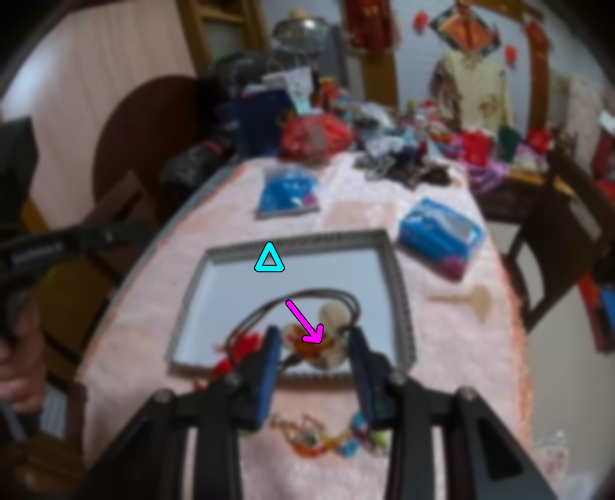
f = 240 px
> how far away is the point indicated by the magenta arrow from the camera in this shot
about 11.8 cm
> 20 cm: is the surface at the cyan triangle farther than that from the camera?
yes
